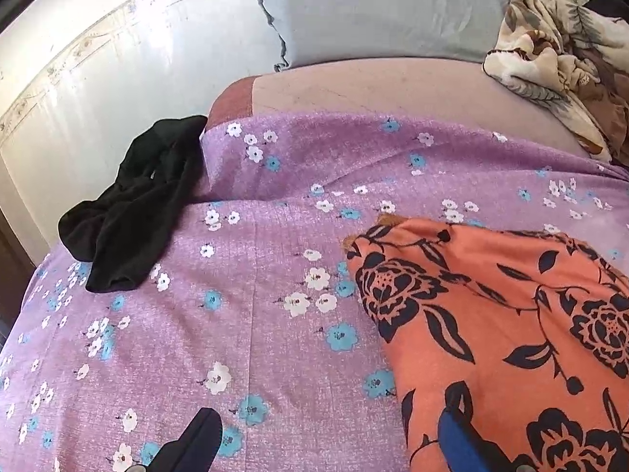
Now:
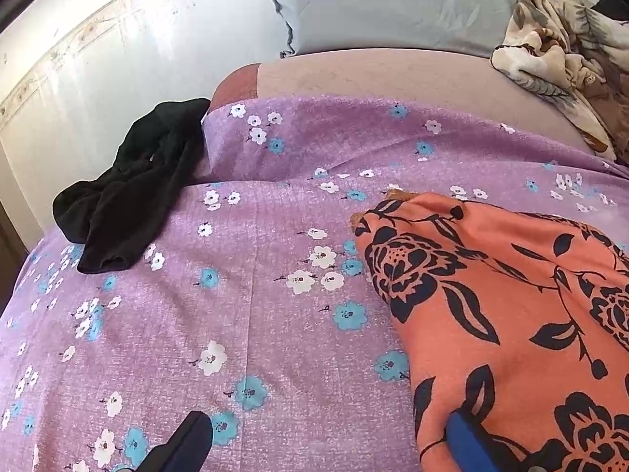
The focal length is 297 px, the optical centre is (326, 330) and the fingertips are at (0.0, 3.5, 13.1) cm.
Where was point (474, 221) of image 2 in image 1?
[460, 243]
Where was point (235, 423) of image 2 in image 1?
[240, 437]
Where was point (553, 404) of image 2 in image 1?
[525, 421]
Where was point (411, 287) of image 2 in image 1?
[395, 310]
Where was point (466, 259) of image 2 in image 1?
[448, 283]
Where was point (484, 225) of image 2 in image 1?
[470, 246]
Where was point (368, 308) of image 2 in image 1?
[358, 329]
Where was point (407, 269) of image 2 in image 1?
[393, 293]
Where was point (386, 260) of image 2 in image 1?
[375, 284]
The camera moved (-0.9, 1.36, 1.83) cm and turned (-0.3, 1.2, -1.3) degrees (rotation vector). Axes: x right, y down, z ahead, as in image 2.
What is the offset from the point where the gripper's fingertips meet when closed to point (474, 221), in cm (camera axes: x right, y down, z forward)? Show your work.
Same point in image 1: (460, 243)
Lens distortion: too large to triangulate
Estimated depth ≈ 18.7 cm
Right of the camera ≈ 10.8 cm
Down from the camera ≈ -8.0 cm
From the fingertips = (right, down, depth) − fingertips = (10.8, -8.0, 18.7) − (0.0, 3.5, 13.1) = (10.8, -11.5, 5.6) cm
Between the fingers? no
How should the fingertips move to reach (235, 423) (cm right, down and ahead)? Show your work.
Same point in image 1: (240, 437)
Lens distortion: too large to triangulate
Estimated depth ≈ 15.6 cm
Right of the camera ≈ -5.1 cm
Down from the camera ≈ 5.2 cm
From the fingertips = (right, down, depth) − fingertips = (-5.1, 5.2, 15.6) − (0.0, 3.5, 13.1) = (-5.1, 1.7, 2.5) cm
Between the fingers? no
